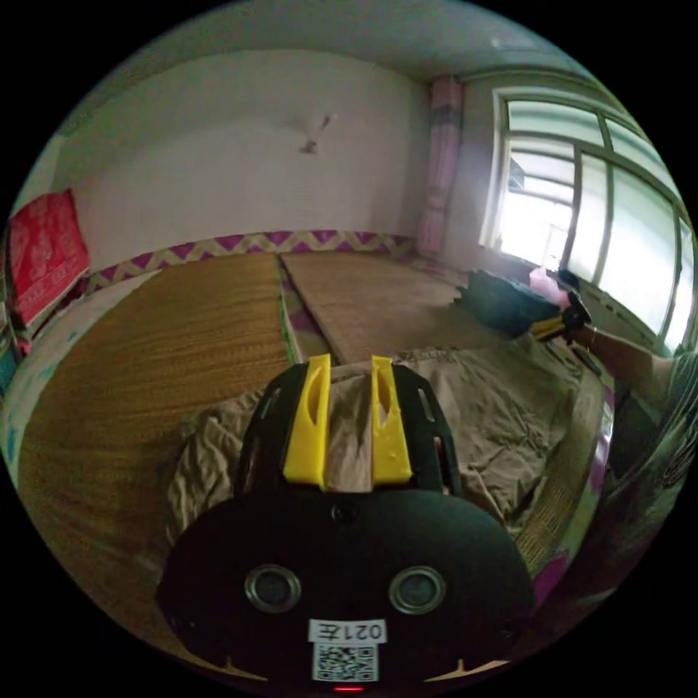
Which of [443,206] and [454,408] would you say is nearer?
[454,408]

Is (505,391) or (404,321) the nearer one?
(505,391)

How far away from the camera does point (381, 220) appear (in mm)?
1726

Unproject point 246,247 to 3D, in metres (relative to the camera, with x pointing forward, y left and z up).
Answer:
(1.371, 0.870, 0.869)

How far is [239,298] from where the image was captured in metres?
0.621

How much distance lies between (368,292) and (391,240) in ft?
4.860

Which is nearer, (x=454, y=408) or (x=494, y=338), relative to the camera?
(x=454, y=408)

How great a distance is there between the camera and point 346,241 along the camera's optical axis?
1.722m

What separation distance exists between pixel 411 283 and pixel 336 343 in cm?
70.7

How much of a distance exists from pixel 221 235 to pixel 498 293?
1.836 meters

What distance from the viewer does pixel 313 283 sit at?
0.810 meters

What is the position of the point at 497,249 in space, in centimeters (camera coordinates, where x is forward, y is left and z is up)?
(135.5, -122.4, 90.5)

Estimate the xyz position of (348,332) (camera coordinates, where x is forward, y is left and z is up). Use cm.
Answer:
(50.7, 1.5, 5.7)

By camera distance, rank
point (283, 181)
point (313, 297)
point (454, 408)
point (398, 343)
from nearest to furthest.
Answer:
point (454, 408) → point (398, 343) → point (313, 297) → point (283, 181)

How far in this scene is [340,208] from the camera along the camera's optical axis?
1.520 meters

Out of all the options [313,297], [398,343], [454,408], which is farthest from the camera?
[313,297]

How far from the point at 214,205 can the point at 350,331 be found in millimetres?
1620

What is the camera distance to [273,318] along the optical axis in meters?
0.527

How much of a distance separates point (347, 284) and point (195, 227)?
4.612 feet

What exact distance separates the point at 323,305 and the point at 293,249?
4.104 ft

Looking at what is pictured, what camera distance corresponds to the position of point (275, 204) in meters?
1.290

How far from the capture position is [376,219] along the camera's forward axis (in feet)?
5.577

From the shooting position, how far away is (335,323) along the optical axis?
1.781 ft
